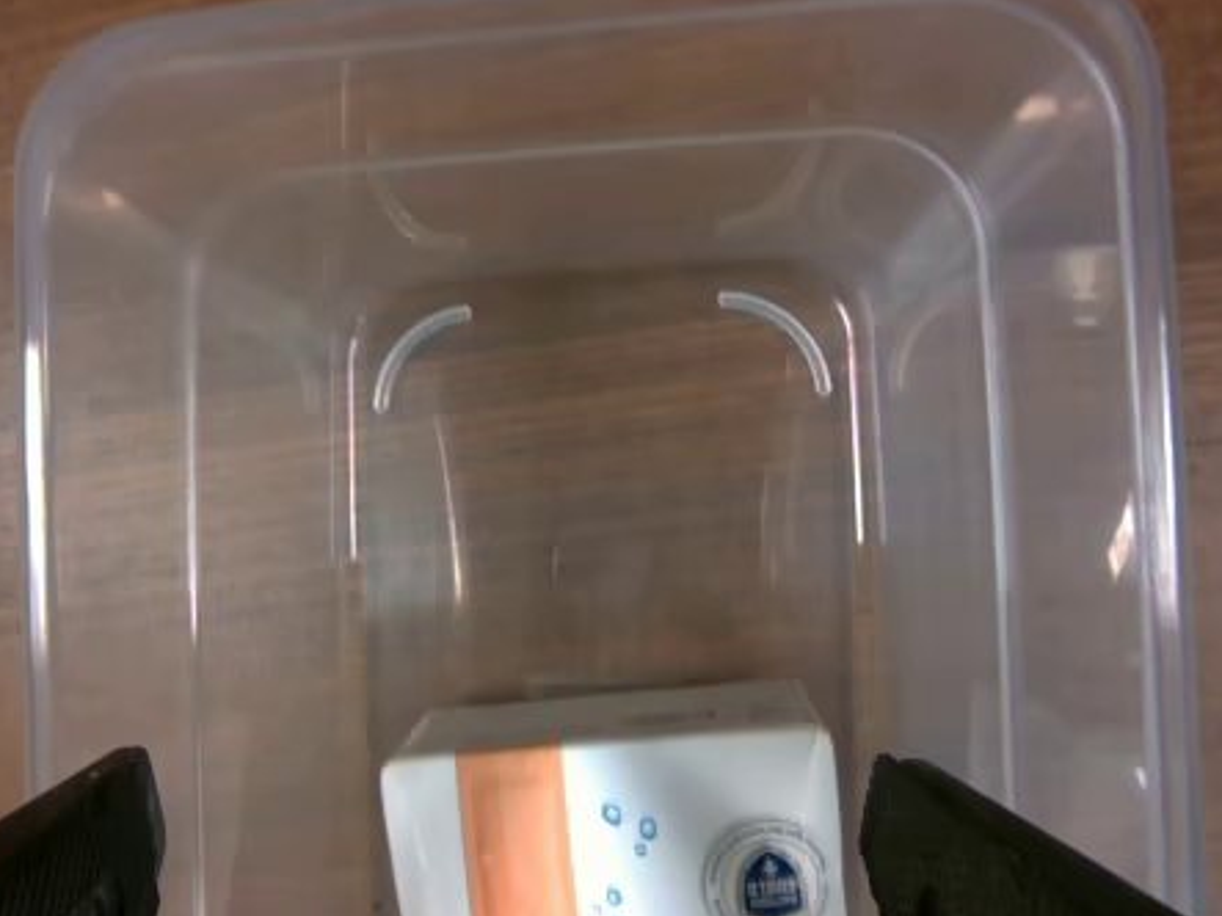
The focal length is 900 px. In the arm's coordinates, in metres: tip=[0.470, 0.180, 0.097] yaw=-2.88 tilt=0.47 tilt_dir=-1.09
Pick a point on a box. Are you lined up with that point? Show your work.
Box: pixel (613, 823)
Spot straight below the gripper: (588, 637)
Error right in the picture ≈ 0.007 m
Error up in the picture ≈ -0.024 m
Picture right, in the arm's axes = (cos(yaw), sin(yaw)) = (cos(-2.88), sin(-2.88)) = (-0.966, -0.259)
Picture up, in the arm's axes = (-sin(yaw), cos(yaw)) = (0.259, -0.966)
Move = error right × picture right + error up × picture up = 0.007 × (-0.966, -0.259) + (-0.024) × (0.259, -0.966) = (-0.013, 0.021) m
Goal = tip + move = (0.470, 0.180) + (-0.013, 0.021) = (0.457, 0.201) m
Length of the move = √((-0.013)² + 0.021²) = 0.025 m
Lined up (within 0.02 m)? 0.025 ≥ 0.02, so no
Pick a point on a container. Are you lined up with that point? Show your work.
Container: pixel (602, 299)
Spot straight below the gripper: (588, 637)
Error right in the picture ≈ 0.003 m
Error up in the picture ≈ 0.076 m
Picture right, in the arm's axes = (cos(yaw), sin(yaw)) = (cos(-2.88), sin(-2.88)) = (-0.966, -0.259)
Picture up, in the arm's axes = (-sin(yaw), cos(yaw)) = (0.259, -0.966)
Move = error right × picture right + error up × picture up = 0.003 × (-0.966, -0.259) + 0.076 × (0.259, -0.966) = (0.017, -0.074) m
Goal = tip + move = (0.470, 0.180) + (0.017, -0.074) = (0.487, 0.106) m
Length of the move = √(0.017² + (-0.074)²) = 0.076 m
Lined up (within 0.02 m)? 0.076 ≥ 0.02, so no
